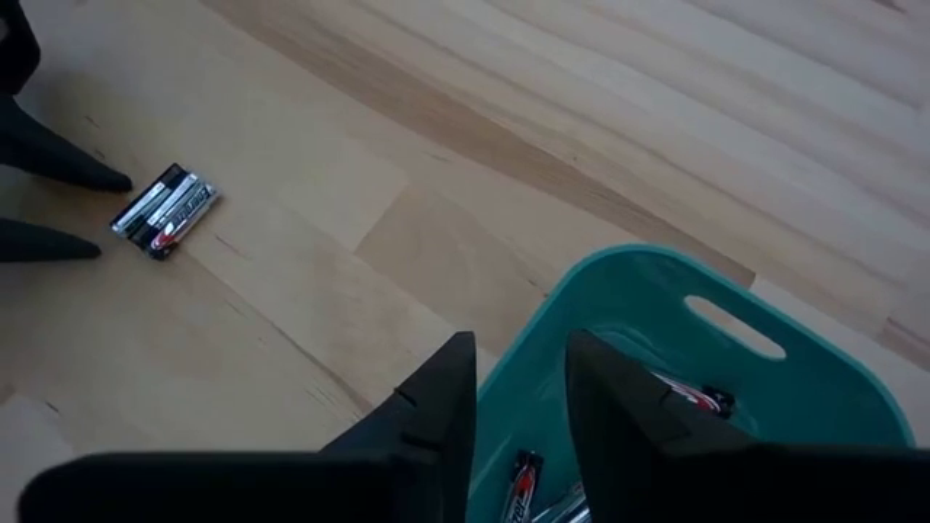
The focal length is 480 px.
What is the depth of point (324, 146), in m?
0.239
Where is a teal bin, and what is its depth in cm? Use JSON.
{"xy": [811, 400], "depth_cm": 14.6}
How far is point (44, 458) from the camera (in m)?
0.205
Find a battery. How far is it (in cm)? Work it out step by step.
Position in the image: (169, 205)
Endpoints: (136, 243), (195, 175)
Apparent span = √((195 − 136)² + (243 − 175)²) = 90 px
Physical span ≈ 4.2 cm
Depth = focal length × physical span ÷ apparent span = 480 × 4.2 ÷ 90 = 22.4 cm
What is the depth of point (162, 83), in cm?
26.3
